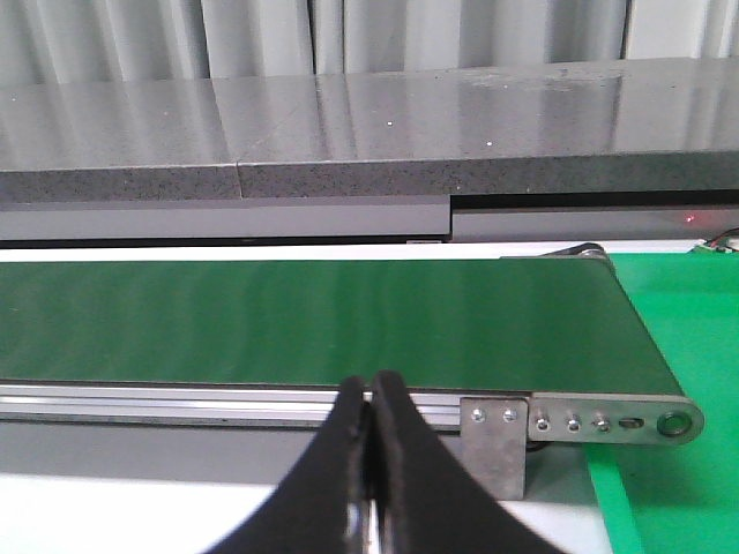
Prompt: Is point 156,347 more distant from the camera than 10 cm?
Response: yes

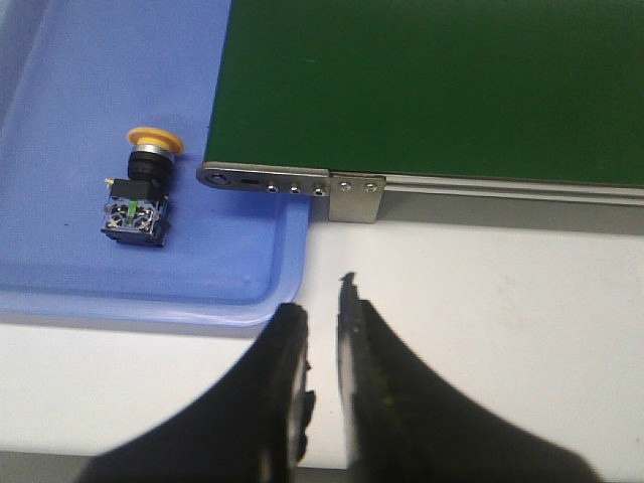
Prompt: Is point 263,177 more distant from the camera than 64 cm?
Response: no

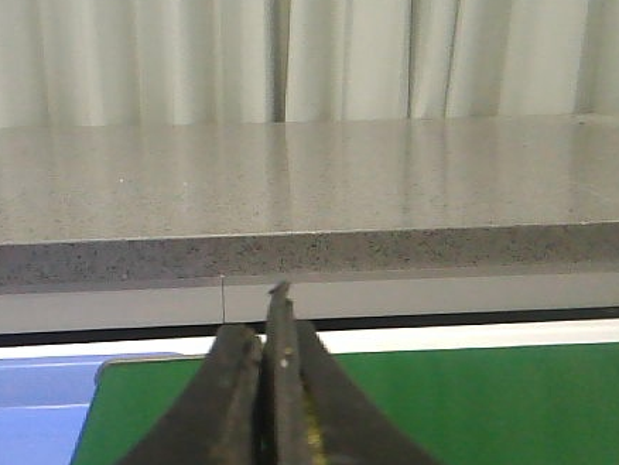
Prompt: Is point 503,307 more distant from the camera than 100 cm?
Response: no

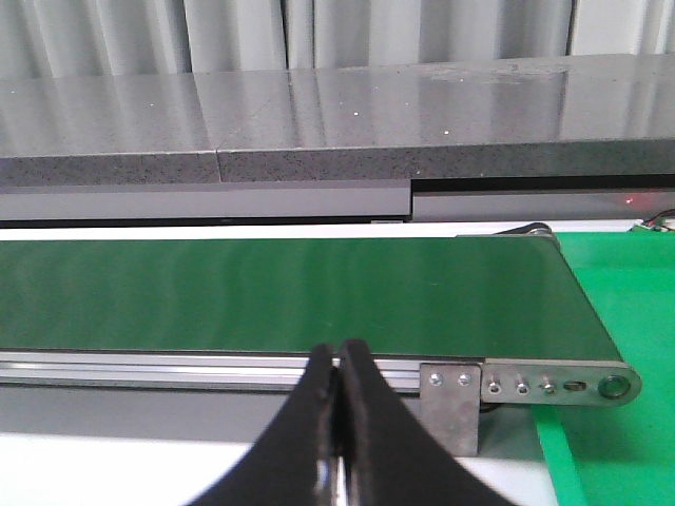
Prompt: Is point 592,34 more distant from the camera than 82 cm?
Response: yes

